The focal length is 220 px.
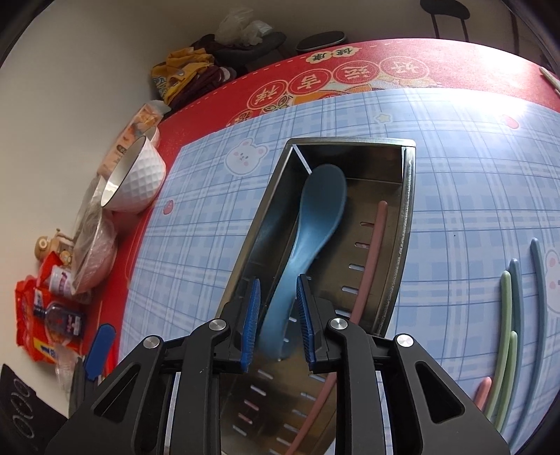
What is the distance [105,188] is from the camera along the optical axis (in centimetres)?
32.3

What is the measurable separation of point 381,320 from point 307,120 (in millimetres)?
217

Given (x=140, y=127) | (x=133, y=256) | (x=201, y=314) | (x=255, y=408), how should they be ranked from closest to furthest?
(x=255, y=408), (x=201, y=314), (x=133, y=256), (x=140, y=127)

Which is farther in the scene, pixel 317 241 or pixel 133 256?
pixel 133 256

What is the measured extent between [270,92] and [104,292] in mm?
478

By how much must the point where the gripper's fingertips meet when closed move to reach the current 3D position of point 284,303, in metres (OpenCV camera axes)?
(0.004, 0.007, 0.001)

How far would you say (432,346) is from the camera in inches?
3.64

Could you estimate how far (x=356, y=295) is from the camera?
130 mm

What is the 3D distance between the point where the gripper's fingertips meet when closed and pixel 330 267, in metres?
0.042

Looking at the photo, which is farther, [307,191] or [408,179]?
[307,191]

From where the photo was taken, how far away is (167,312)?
20.6 centimetres

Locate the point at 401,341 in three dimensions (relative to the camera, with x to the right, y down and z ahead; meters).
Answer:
(0.046, 0.040, 0.063)

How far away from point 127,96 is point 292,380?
949 mm

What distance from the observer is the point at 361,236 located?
144 millimetres

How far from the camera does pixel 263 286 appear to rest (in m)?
0.153

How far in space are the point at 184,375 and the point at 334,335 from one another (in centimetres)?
5.3

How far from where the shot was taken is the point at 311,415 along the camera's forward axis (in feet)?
0.342

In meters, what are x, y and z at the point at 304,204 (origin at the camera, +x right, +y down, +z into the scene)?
(0.020, -0.020, 0.156)

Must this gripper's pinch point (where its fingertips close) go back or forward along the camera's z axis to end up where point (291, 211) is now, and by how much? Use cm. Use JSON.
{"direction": "forward", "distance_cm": 3.8}

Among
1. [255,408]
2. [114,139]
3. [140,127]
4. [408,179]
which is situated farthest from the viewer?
[114,139]

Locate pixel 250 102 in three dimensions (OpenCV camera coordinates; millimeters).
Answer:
(-43, -215, 309)

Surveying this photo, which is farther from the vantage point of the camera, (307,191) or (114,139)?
(114,139)

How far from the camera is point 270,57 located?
75.9cm

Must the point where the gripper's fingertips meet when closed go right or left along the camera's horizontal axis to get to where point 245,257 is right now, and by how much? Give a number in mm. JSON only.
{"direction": "left", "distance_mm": 20}

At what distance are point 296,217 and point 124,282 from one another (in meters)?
0.297

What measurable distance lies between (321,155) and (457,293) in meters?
0.140

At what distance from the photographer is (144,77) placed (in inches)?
23.30
